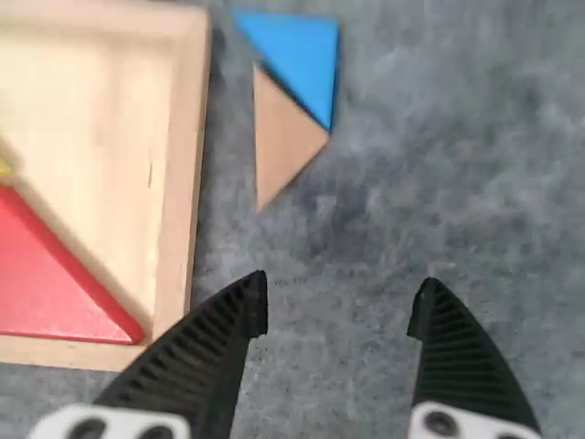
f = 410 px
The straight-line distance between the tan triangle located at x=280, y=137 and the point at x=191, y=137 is 2.9 centimetres.
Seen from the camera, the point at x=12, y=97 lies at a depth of 13.7 centimetres.
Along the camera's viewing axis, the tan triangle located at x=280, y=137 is 13.5 centimetres out.
